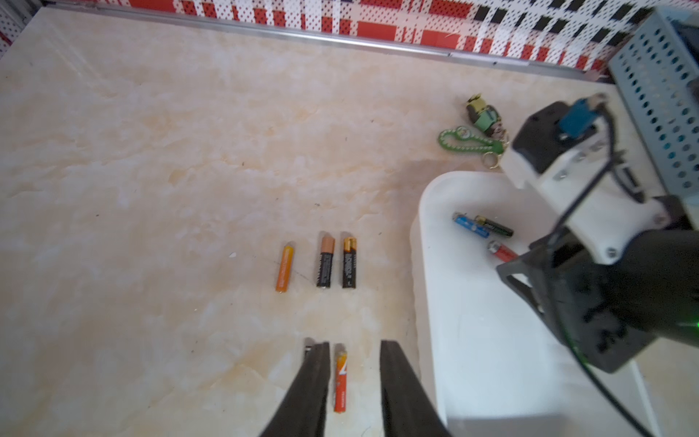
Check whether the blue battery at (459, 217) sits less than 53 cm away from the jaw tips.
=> Yes.
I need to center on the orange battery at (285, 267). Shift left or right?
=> left
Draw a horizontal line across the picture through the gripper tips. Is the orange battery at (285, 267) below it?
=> No.
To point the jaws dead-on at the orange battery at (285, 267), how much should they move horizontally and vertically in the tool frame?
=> Left by 6.7 cm; down by 6.5 cm.
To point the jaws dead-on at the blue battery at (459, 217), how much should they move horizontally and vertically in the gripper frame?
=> Right by 12.5 cm; down by 4.3 cm.
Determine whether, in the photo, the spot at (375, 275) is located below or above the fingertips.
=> Above.
